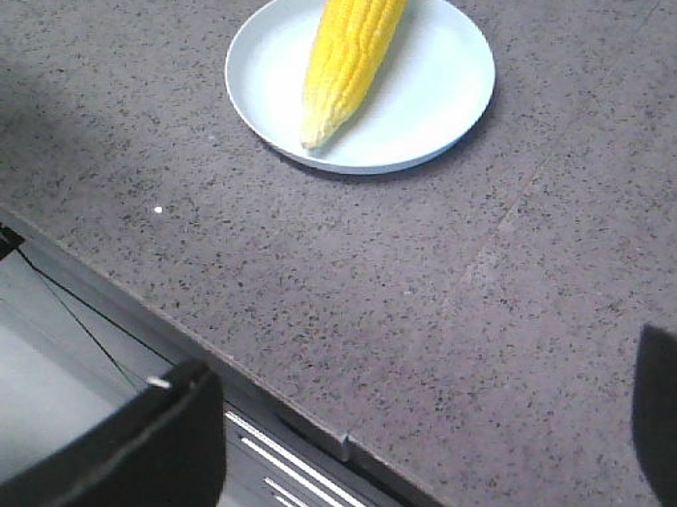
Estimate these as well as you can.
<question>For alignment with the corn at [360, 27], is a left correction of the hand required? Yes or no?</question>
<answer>yes</answer>
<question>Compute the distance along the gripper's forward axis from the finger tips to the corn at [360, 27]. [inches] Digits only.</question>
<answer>13.7</answer>
